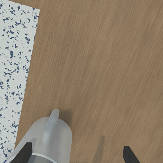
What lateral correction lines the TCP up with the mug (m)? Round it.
left by 0.04
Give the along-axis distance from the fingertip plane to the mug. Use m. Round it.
0.01
